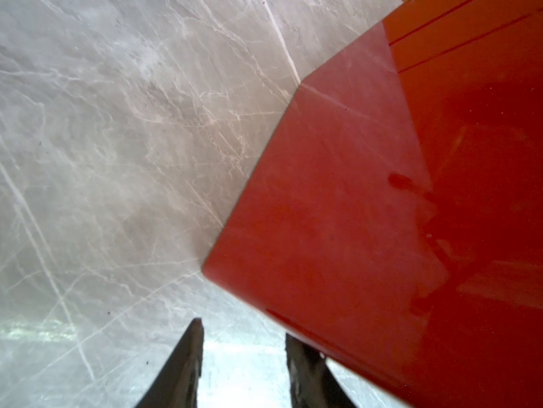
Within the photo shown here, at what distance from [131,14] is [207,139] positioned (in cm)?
8.7

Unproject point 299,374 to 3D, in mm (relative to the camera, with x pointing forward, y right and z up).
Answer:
(77, 9, -52)

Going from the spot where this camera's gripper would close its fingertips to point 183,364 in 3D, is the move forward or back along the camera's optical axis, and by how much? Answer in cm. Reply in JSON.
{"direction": "back", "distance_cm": 2.8}

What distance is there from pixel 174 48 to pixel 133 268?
5.38 inches

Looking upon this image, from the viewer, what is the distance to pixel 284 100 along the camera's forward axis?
19.3 centimetres

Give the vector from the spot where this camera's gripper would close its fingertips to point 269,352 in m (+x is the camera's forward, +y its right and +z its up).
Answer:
(0.067, 0.009, -0.048)

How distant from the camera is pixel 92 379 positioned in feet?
0.355

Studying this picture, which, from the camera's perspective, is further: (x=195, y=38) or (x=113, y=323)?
(x=195, y=38)

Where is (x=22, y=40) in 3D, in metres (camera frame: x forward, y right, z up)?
(0.105, -0.132, 0.081)

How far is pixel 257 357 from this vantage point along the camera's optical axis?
0.157 metres

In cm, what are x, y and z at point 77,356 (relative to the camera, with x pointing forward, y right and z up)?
(10.6, -9.8, -7.2)

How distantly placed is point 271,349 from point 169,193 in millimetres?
123

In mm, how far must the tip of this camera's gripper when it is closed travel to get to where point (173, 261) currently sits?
65

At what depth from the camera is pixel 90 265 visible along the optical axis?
0.112m

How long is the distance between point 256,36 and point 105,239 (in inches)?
7.09

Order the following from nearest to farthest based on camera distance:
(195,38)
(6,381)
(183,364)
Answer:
(183,364) → (6,381) → (195,38)

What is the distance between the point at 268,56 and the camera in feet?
0.620

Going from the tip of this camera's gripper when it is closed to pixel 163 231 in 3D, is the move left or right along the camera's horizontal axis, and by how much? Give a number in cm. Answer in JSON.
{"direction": "left", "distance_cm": 5.5}

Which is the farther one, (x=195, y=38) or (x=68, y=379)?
(x=195, y=38)

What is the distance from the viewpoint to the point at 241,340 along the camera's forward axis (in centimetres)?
15.2

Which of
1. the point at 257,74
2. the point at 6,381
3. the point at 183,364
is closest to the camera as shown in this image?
the point at 183,364

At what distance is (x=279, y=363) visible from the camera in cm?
16.5

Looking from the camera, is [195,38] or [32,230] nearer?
[32,230]

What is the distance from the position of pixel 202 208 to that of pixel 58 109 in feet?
0.305

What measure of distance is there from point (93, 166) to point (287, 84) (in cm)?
15.7

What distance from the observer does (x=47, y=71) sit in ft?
0.360

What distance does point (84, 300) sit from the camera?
0.109 meters
